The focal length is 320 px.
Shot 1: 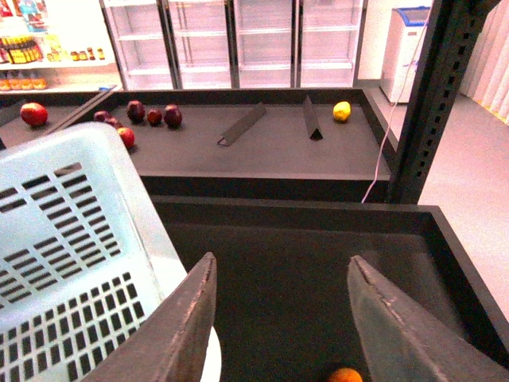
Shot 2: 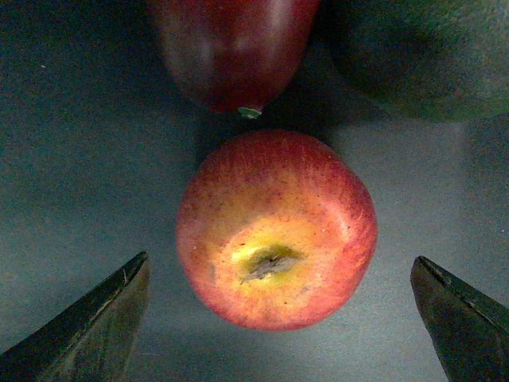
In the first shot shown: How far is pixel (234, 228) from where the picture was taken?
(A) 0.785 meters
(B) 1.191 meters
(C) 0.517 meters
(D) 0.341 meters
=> A
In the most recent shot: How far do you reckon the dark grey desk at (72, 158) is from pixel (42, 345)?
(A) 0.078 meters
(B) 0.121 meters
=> B
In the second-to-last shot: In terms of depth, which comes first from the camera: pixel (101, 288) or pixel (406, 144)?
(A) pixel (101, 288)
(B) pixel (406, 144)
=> A
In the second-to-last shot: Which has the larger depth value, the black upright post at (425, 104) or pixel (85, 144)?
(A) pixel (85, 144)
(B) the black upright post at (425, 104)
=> B
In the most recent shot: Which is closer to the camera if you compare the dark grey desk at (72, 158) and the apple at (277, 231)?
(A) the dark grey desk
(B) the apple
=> B
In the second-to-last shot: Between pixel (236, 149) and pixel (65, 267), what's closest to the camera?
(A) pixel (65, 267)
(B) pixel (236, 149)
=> A
